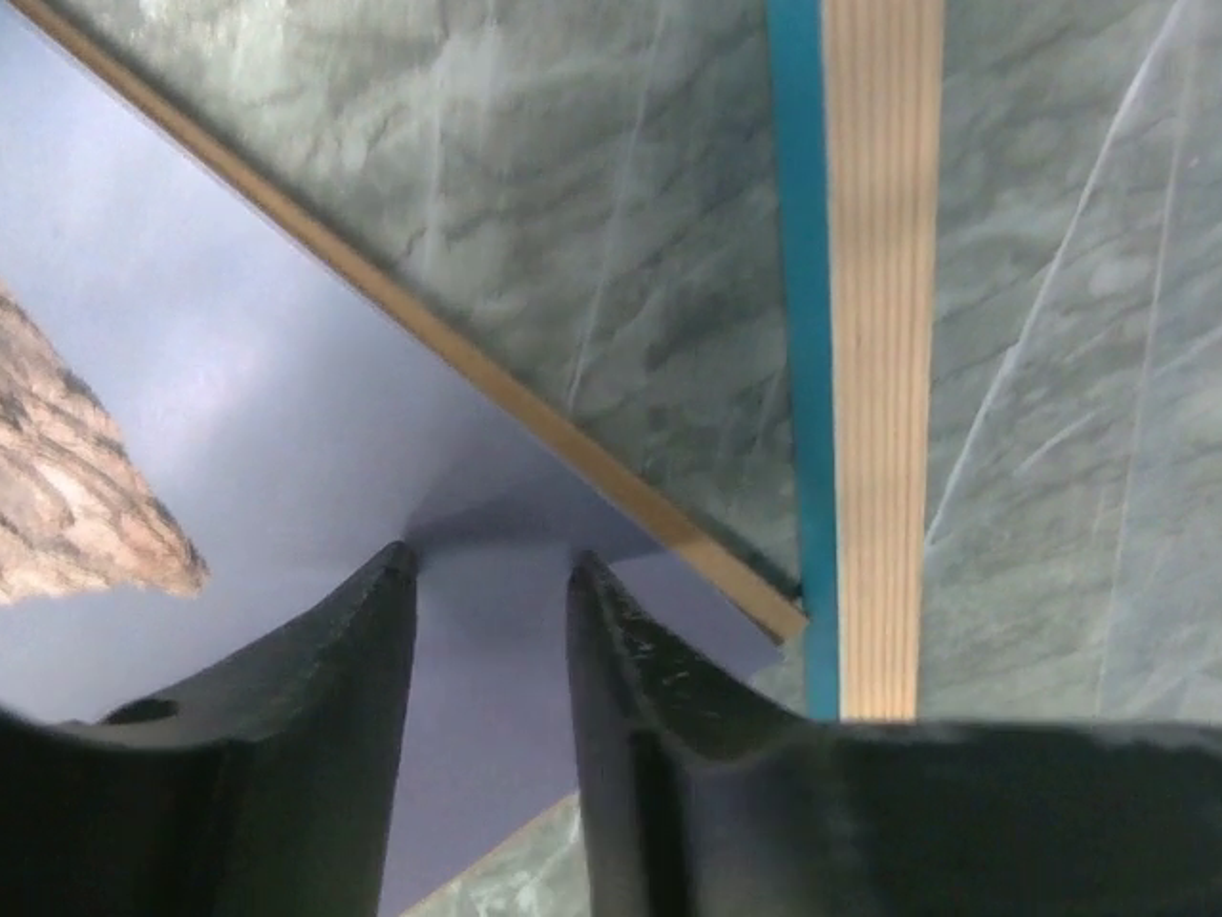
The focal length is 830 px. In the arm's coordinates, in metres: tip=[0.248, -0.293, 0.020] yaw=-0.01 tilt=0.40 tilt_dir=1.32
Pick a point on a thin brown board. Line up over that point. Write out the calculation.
Thin brown board: pixel (766, 606)
Going straight down, the gripper lands at: (489, 544)
Error right in the picture ≈ 0.056 m
Error up in the picture ≈ -0.017 m
Picture right, in the arm's axes = (cos(yaw), sin(yaw)) = (cos(-0.01), sin(-0.01)) = (1.000, -0.010)
Picture up, in the arm's axes = (-sin(yaw), cos(yaw)) = (0.010, 1.000)
Move = error right · picture right + error up · picture up = 0.056 · (1.000, -0.010) + (-0.017) · (0.010, 1.000) = (0.056, -0.018) m
Target = tip + move = (0.248, -0.293) + (0.056, -0.018) = (0.304, -0.311) m
Distance to move = √(0.056² + (-0.018)²) = 0.059 m
Lined up to begin with (within 0.02 m)? 0.059 ≥ 0.02, so no
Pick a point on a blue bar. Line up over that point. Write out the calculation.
Blue bar: pixel (821, 635)
Going straight down, the gripper lands at: (489, 544)
Error right in the picture ≈ 0.066 m
Error up in the picture ≈ -0.020 m
Picture right, in the arm's axes = (cos(yaw), sin(yaw)) = (cos(-0.01), sin(-0.01)) = (1.000, -0.010)
Picture up, in the arm's axes = (-sin(yaw), cos(yaw)) = (0.010, 1.000)
Move = error right · picture right + error up · picture up = 0.066 · (1.000, -0.010) + (-0.020) · (0.010, 1.000) = (0.066, -0.021) m
Target = tip + move = (0.248, -0.293) + (0.066, -0.021) = (0.314, -0.314) m
Distance to move = √(0.066² + (-0.021)²) = 0.069 m
Lined up to begin with (within 0.02 m)? 0.069 ≥ 0.02, so no
